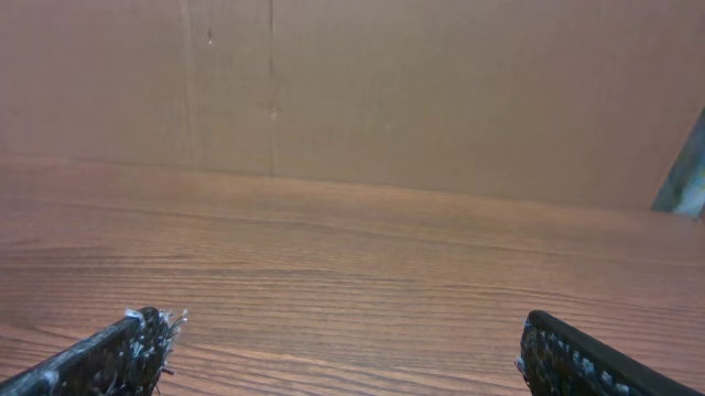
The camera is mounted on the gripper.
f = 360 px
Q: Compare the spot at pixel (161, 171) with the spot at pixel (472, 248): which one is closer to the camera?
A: The spot at pixel (472, 248)
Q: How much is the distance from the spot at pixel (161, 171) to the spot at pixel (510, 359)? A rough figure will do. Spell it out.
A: Sixty centimetres
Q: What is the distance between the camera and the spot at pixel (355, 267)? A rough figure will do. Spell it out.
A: Forty-two centimetres
